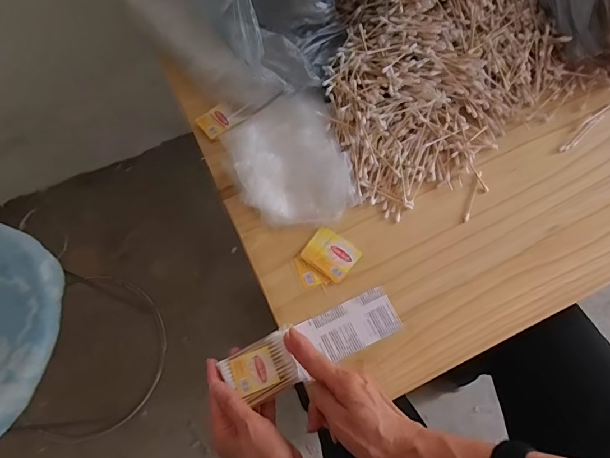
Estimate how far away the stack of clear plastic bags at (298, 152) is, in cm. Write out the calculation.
Opposite edges: (274, 100), (330, 222)
Physical size ≈ 16.4 cm
Apparent size = √((330 − 274)² + (222 − 100)²) = 134 px
Focal length ≈ 420 px
Depth = focal length × physical size ÷ apparent size = 420 × 16.4 ÷ 134 = 51.4 cm
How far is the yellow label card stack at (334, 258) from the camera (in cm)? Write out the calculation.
Opposite edges: (311, 238), (351, 269)
Physical size ≈ 5.9 cm
Apparent size = √((351 − 311)² + (269 − 238)²) = 51 px
Depth = focal length × physical size ÷ apparent size = 420 × 5.9 ÷ 51 = 48.6 cm
